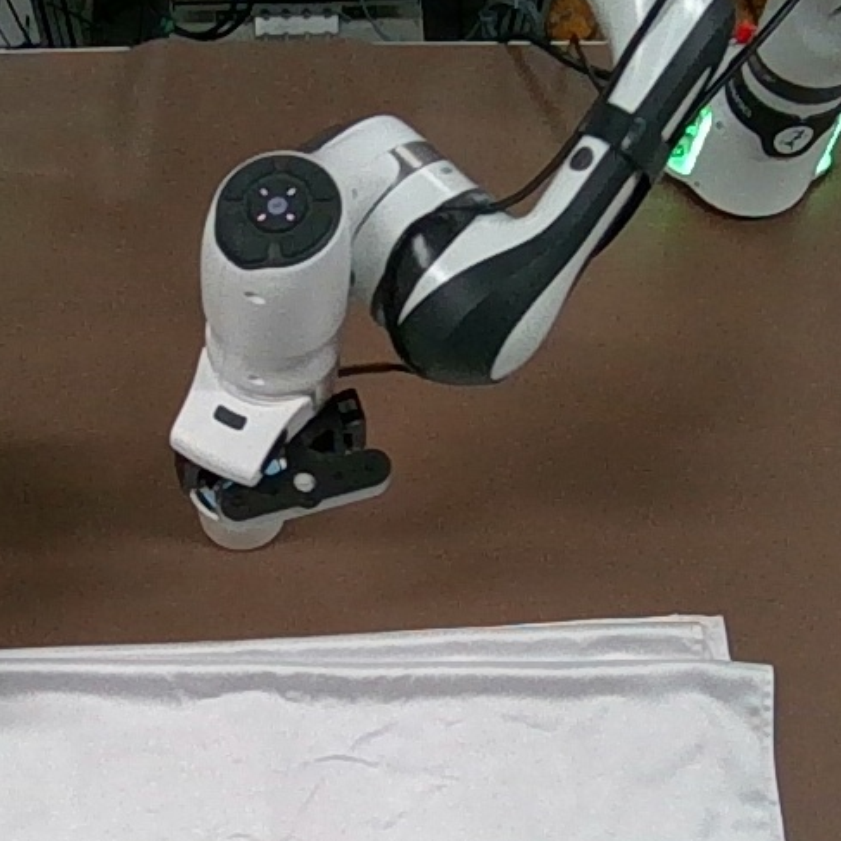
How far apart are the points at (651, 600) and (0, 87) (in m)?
0.944
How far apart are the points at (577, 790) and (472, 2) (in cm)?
192.1
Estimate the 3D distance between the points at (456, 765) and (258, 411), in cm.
46.6
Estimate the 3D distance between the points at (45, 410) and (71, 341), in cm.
8.5
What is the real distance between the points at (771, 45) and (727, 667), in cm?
59.0
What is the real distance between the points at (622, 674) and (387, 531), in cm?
26.4
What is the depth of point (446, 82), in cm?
131.7
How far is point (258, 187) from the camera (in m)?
0.608
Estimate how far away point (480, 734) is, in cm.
106.0
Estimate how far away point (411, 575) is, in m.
1.125
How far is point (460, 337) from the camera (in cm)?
63.9
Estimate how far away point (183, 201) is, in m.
1.261
